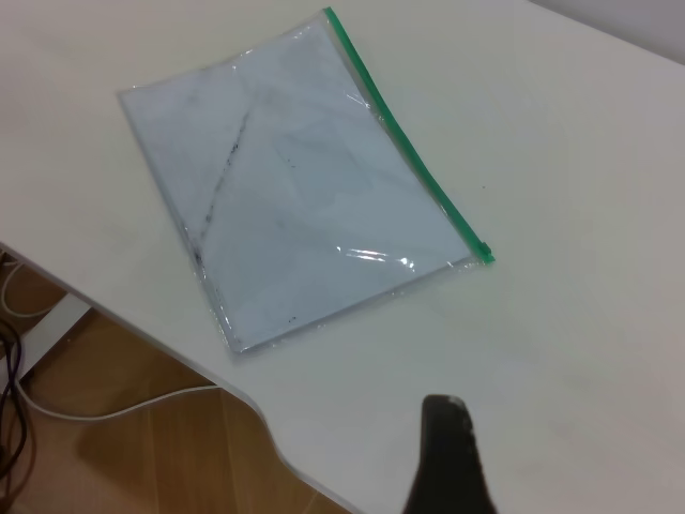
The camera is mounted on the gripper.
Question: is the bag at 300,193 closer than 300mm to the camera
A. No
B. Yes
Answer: A.

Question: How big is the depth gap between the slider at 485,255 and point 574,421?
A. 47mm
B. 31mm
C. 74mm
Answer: C.

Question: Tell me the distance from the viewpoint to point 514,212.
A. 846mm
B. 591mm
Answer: B.

